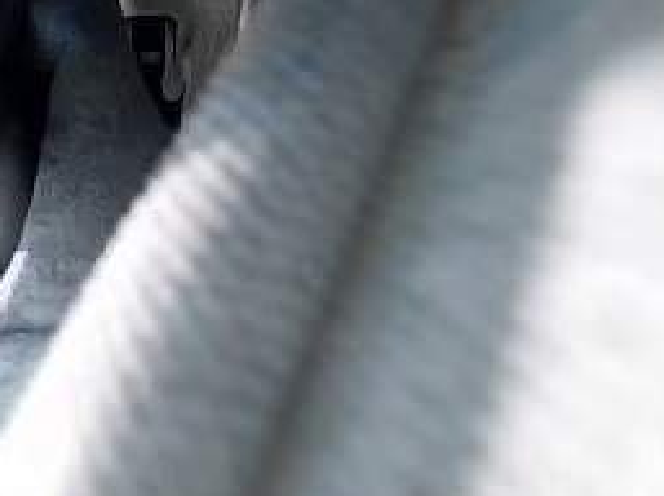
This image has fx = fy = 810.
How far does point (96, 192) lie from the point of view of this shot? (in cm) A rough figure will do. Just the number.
8
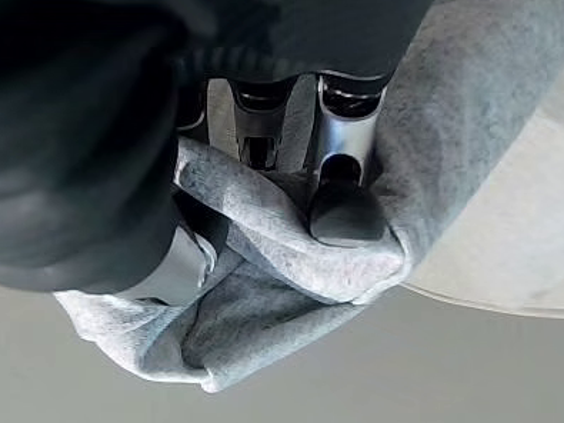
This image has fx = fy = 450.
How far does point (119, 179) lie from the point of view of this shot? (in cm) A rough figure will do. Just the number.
7
